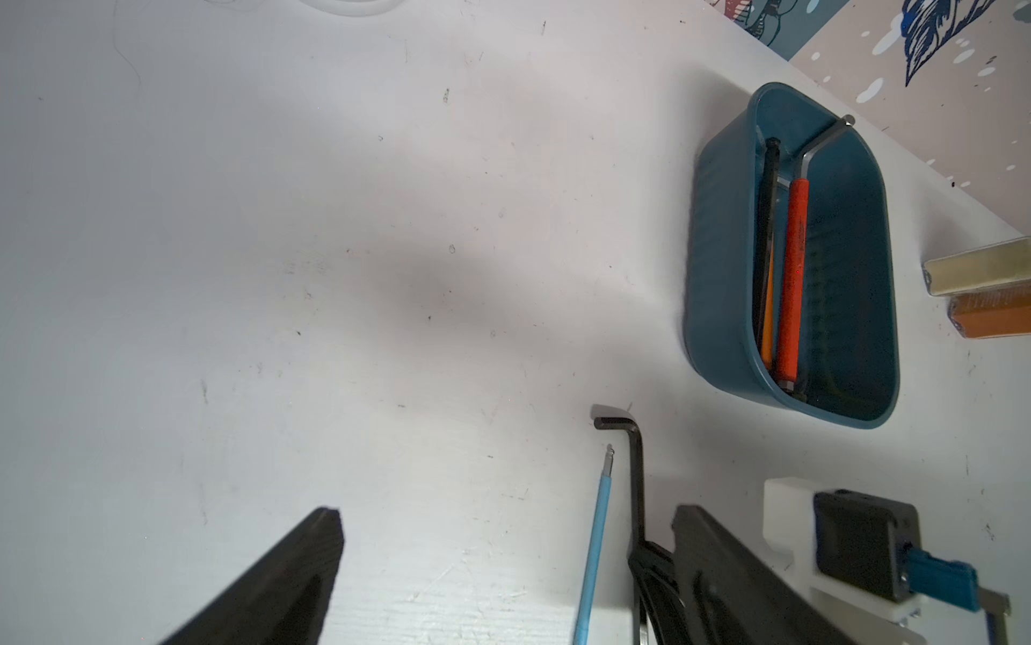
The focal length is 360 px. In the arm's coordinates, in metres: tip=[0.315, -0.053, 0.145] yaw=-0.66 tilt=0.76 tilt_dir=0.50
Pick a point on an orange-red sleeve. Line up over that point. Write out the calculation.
Orange-red sleeve: at (792, 280)
Where the gripper would land: (430, 452)
Offset right in the picture: about 0.297 m
Offset up in the picture: about 0.121 m
Picture right, in the arm's axes = (cos(yaw), sin(yaw)) = (cos(-0.66), sin(-0.66)) = (0.790, -0.613)
Picture up, in the arm's axes = (-sin(yaw), cos(yaw)) = (0.613, 0.790)
Move = offset right * picture right + offset up * picture up = 0.297 * (0.790, -0.613) + 0.121 * (0.613, 0.790) = (0.309, -0.086) m
New position = tip + move = (0.315, -0.053) + (0.309, -0.086) = (0.624, -0.139) m
Length of the move = sqrt(0.309^2 + (-0.086)^2) = 0.321 m
Already lined up (within 0.02 m)? 0.321 >= 0.02, so no
